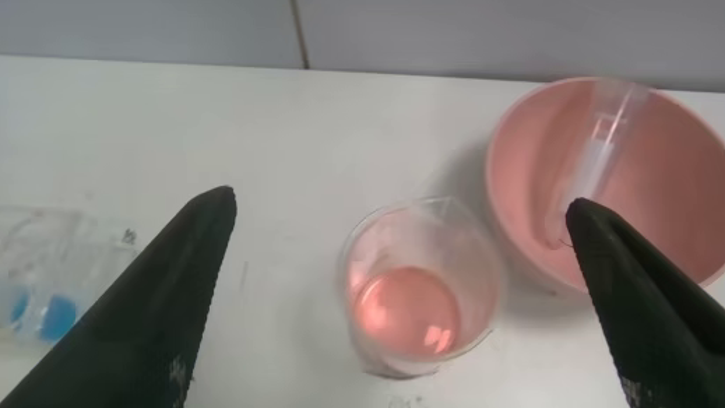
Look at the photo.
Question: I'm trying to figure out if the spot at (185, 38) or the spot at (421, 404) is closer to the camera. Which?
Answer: The spot at (421, 404).

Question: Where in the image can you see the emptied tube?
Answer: (595, 150)

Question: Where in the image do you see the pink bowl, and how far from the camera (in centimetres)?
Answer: (701, 166), 28.1 centimetres

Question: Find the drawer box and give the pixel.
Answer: No drawer box in view, so I can't say.

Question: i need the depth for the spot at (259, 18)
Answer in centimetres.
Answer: 35.9 centimetres.

